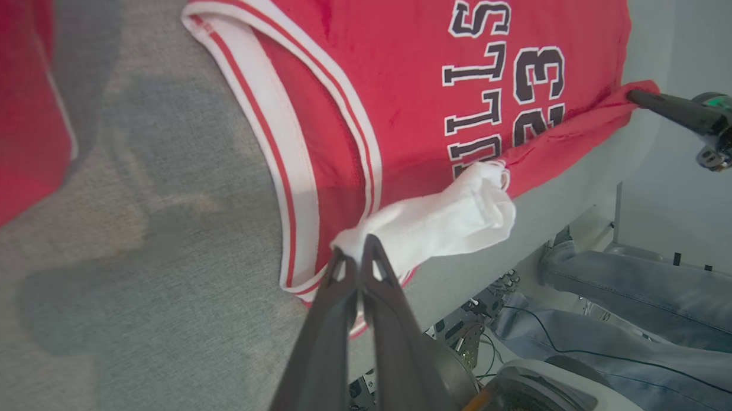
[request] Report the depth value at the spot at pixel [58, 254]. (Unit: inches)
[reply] 4.4
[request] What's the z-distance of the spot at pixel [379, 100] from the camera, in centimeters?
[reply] 17.5
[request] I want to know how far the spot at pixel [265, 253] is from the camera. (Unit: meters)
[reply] 0.161
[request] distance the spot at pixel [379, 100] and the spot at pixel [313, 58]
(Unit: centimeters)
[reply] 4.6
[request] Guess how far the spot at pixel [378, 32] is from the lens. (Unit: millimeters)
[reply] 165
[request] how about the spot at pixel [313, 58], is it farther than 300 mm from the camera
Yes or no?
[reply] No.
